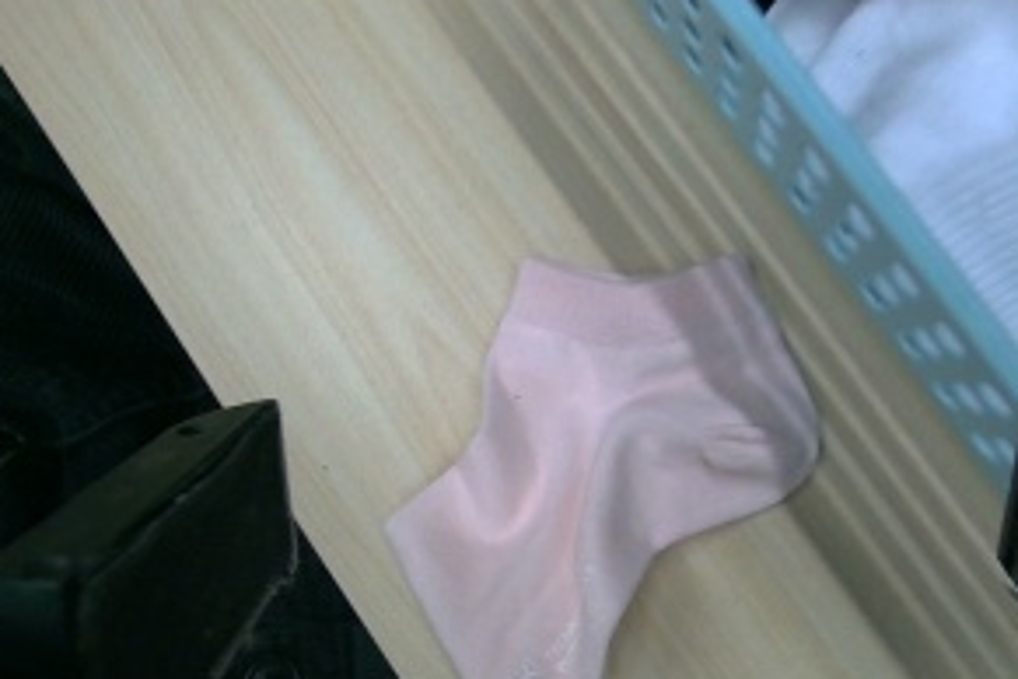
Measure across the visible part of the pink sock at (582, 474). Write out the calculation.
True span ~ 13.8 cm
Endpoints: (445, 648), (747, 266)
Span in the image = sqrt((747 - 445)**2 + (648 - 266)**2) = 487 px
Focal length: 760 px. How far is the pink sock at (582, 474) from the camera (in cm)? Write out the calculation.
Depth = focal length * true span / span in the image = 760 * 13.8 / 487 = 21.5 cm
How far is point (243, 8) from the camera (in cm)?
23.3
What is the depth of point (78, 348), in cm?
30.6
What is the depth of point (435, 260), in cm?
22.3
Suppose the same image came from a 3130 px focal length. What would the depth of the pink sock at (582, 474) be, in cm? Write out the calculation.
Depth = focal length * true span / span in the image = 3130 * 13.8 / 487 = 88.7 cm
